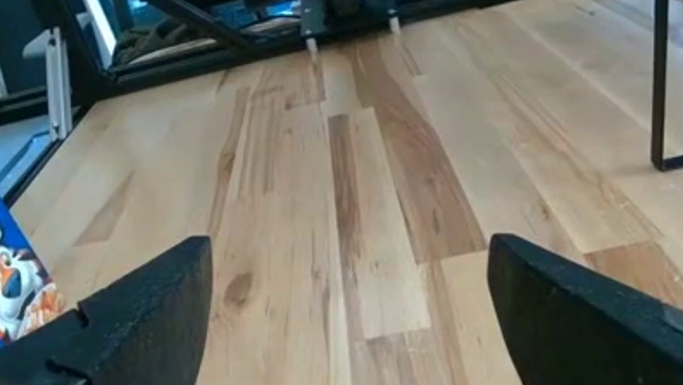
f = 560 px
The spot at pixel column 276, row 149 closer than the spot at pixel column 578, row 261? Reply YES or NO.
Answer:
NO
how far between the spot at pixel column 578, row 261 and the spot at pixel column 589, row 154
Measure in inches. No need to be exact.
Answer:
about 4 in
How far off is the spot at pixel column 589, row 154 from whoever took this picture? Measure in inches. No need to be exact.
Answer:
about 15 in
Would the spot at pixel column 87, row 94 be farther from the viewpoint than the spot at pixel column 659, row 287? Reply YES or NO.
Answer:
YES
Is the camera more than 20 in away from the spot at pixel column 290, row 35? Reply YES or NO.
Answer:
YES
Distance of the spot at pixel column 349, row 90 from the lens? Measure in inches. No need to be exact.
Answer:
about 23 in
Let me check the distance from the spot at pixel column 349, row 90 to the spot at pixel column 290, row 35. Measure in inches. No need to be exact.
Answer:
about 7 in
